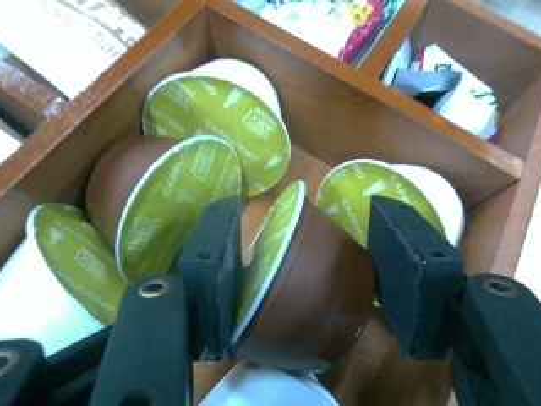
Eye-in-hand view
> In this photo, does point x=245, y=63 lie less than 70 mm from the point the shot was taken from? Reply YES or NO.
NO
> The brown coffee pod near x=310, y=283 closer than 30 mm to the lens? Reply YES or NO.
NO
> Give the depth of point x=22, y=137 relative to the camera. Use mm. Tell me briefly.
The z-distance from the camera to point x=22, y=137 is 118 mm.
> Camera-to-point x=421, y=185 range (mm)? Tell me briefly.
The z-distance from the camera to point x=421, y=185 is 126 mm.
> Please identify which of point x=455, y=22 and point x=65, y=271 is nearest the camera. Use a full sentence.
Between point x=455, y=22 and point x=65, y=271, the one more in the foreground is point x=65, y=271.
> At what distance from the camera does point x=78, y=327 appear (mm)? Tell me briefly.
Point x=78, y=327 lies at roughly 84 mm from the camera.
> Quick one: depth of point x=420, y=268 (mm)? Tell me briefly.
The image puts point x=420, y=268 at a depth of 69 mm.
